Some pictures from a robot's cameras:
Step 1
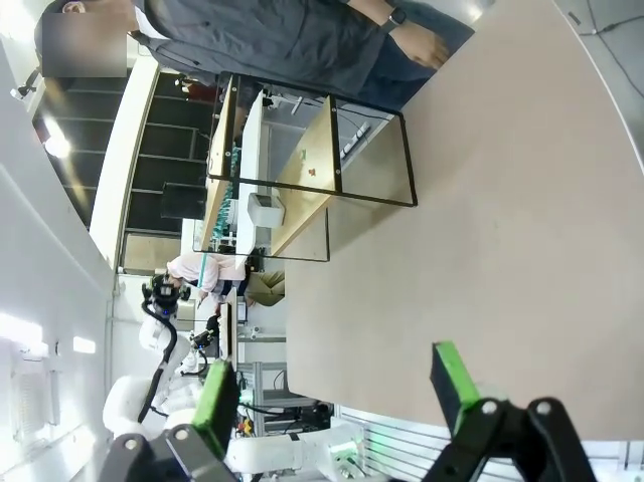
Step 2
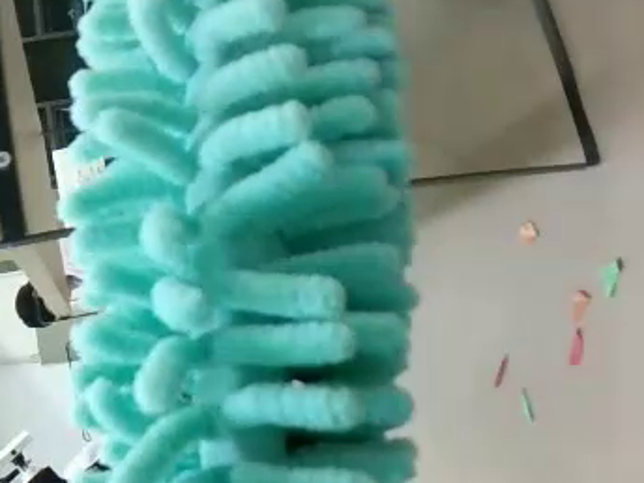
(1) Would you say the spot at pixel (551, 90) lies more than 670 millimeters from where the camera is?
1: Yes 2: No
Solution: 2
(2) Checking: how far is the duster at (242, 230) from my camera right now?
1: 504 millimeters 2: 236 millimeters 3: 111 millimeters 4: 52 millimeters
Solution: 3
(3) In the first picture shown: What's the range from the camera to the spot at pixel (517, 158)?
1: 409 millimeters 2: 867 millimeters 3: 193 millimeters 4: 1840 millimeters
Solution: 1
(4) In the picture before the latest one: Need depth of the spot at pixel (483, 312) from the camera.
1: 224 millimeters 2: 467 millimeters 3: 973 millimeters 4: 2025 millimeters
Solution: 2
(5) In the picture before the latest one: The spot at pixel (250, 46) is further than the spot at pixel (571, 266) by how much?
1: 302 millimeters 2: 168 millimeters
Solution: 1
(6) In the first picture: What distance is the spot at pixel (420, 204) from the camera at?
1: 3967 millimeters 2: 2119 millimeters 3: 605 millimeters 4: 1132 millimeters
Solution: 3
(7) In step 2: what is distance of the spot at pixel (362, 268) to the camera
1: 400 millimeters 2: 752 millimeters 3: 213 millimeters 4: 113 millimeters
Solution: 4
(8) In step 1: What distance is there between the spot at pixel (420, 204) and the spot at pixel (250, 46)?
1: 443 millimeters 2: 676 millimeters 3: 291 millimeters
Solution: 1
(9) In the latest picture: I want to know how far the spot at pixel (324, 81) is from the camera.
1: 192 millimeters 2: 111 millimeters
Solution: 2
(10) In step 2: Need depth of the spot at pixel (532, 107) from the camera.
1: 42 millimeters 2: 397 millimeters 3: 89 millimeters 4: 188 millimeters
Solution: 2
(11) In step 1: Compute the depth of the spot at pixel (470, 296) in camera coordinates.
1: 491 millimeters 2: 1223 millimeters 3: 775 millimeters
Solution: 1
